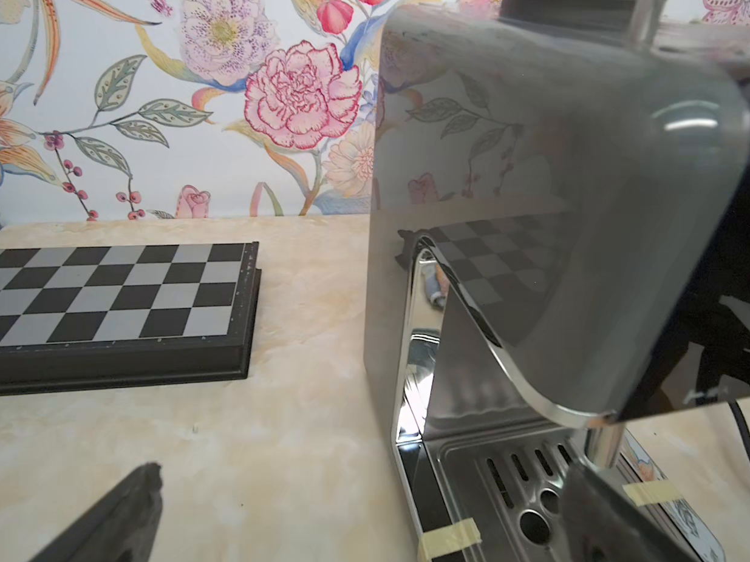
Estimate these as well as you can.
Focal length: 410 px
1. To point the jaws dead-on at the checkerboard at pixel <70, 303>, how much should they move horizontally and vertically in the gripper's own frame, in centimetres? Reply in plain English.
It's 26.4 cm left and 11.4 cm down in the gripper's frame.
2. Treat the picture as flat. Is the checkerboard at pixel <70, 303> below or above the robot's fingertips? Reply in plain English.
In the picture, the checkerboard at pixel <70, 303> is above the robot's fingertips.
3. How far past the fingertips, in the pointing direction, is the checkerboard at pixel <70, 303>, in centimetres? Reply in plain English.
25.0 cm from the fingertips.
